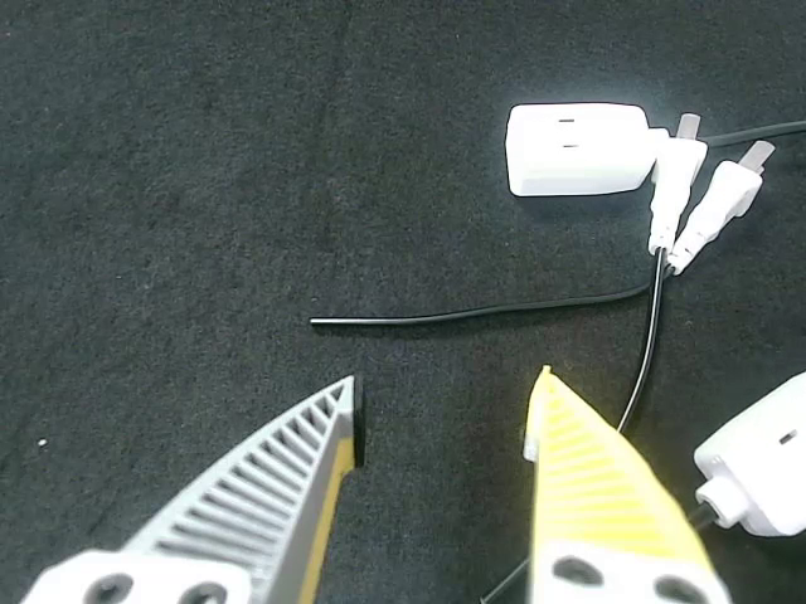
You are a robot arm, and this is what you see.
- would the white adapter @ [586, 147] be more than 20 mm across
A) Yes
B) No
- A
